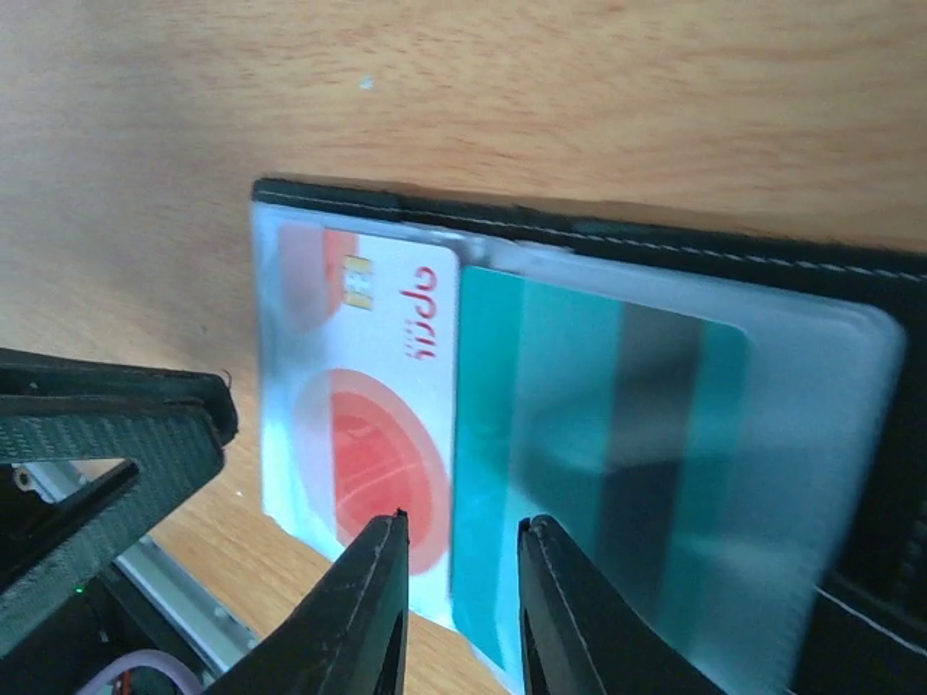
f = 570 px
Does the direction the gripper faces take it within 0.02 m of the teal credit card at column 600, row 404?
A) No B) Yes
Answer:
A) No
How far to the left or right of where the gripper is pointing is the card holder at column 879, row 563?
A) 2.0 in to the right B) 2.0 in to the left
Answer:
A) 2.0 in to the right
